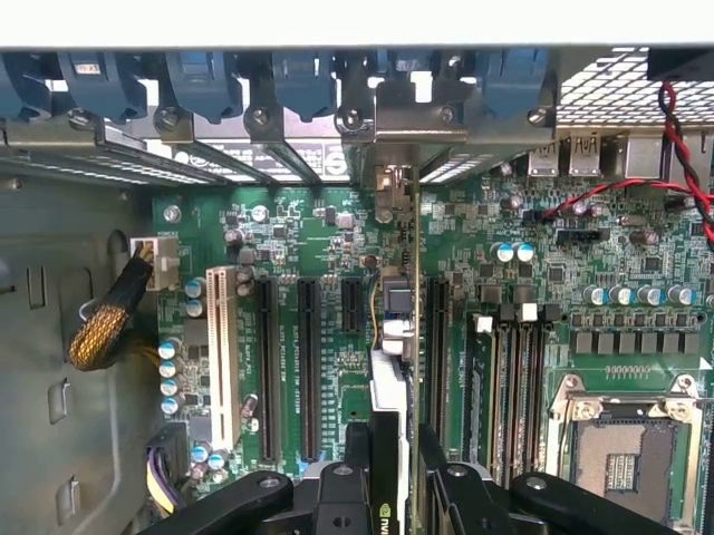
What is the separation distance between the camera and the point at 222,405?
0.205 m

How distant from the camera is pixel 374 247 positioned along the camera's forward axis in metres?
0.208

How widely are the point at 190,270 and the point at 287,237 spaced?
0.161 feet

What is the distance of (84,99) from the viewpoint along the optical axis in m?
0.086

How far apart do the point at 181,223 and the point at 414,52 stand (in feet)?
0.505

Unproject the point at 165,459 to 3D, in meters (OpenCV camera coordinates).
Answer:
(-0.086, 0.084, 0.196)

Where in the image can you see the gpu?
(392, 380)

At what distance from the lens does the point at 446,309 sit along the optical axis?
20.9 cm

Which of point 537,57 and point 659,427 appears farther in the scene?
point 659,427

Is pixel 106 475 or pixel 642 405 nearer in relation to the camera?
pixel 106 475

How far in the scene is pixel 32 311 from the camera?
143 mm

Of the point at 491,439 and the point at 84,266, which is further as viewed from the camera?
the point at 491,439

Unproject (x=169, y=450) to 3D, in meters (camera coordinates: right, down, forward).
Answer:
(-0.086, 0.082, 0.199)

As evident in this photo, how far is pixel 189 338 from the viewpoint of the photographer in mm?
211

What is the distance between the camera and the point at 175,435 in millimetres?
210

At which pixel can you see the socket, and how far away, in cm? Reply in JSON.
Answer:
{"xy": [625, 446], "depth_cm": 21.6}

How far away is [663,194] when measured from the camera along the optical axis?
0.201 meters

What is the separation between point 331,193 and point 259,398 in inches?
4.18

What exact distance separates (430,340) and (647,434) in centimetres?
11.9
